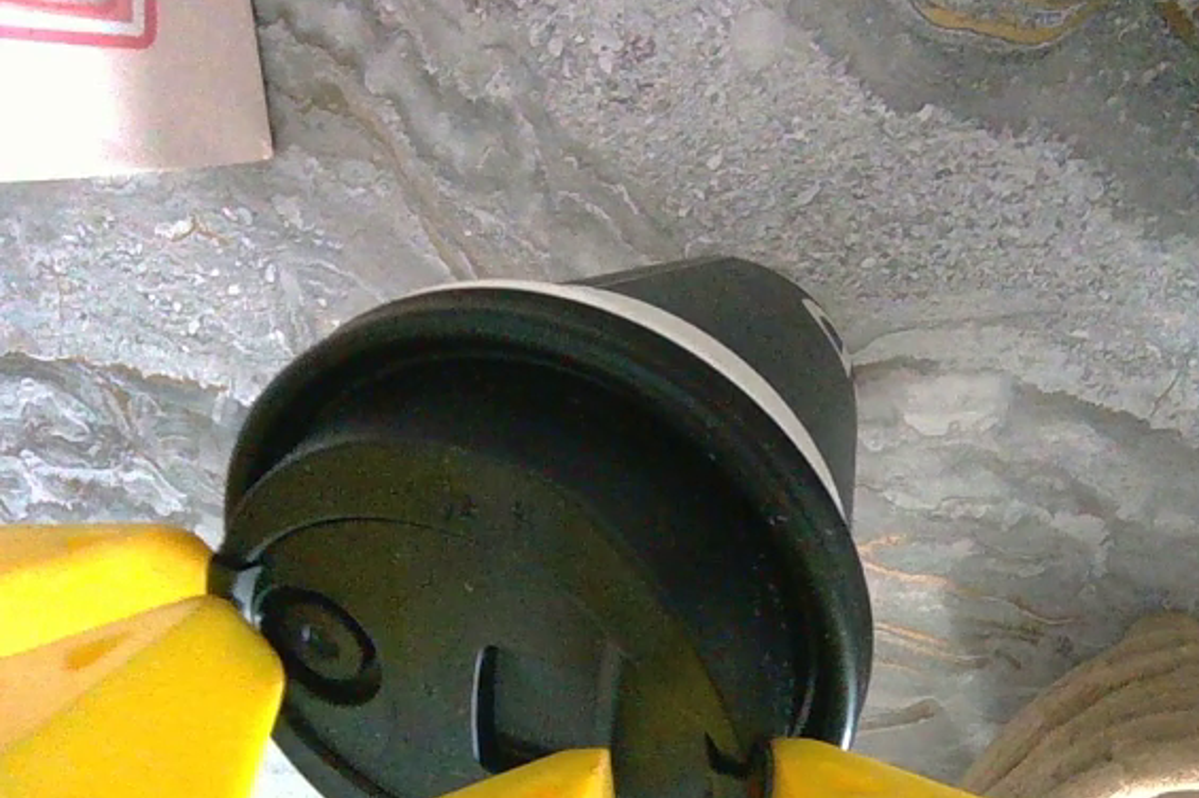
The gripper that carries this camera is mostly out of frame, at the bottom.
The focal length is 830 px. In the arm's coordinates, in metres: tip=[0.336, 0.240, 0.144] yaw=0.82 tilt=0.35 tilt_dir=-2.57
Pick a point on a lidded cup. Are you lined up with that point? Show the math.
Lidded cup: at (529, 597)
Going straight down, the gripper lands at: (697, 770)
Gap right in the picture ~ -0.019 m
Gap up in the picture ~ 0.020 m
Picture right, in the arm's axes = (cos(yaw), sin(yaw)) = (cos(0.82), sin(0.82)) = (0.682, 0.731)
Picture up, in the arm's axes = (-sin(yaw), cos(yaw)) = (-0.731, 0.682)
Move = gap right * picture right + gap up * picture up = -0.019 * (0.682, 0.731) + 0.020 * (-0.731, 0.682) = (-0.028, 0.000) m
New position = tip + move = (0.336, 0.240) + (-0.028, 0.000) = (0.308, 0.240) m
Length of the move = sqrt((-0.028)**2 + 0.000**2) = 0.028 m
Lined up (within 0.02 m)? 0.028 >= 0.02, so no
